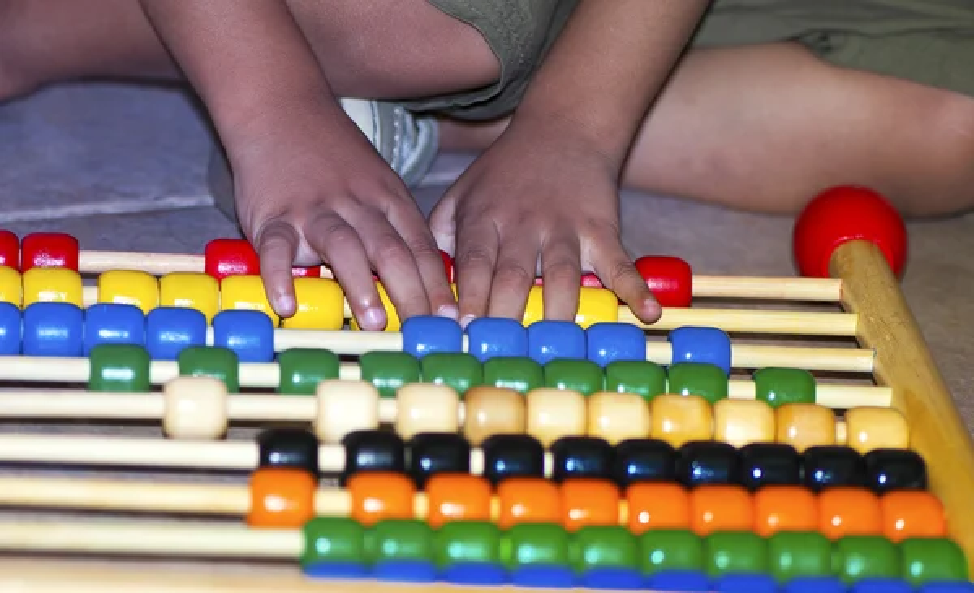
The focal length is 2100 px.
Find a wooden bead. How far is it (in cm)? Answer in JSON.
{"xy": [875, 429], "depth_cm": 71.1}
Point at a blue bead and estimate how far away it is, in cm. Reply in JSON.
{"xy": [474, 574], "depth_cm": 62.8}
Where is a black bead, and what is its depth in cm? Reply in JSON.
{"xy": [512, 457], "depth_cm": 66.7}
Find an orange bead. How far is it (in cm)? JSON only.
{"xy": [913, 515], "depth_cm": 67.1}
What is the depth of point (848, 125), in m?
0.946
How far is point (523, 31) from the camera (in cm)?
85.8
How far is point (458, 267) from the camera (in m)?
0.783
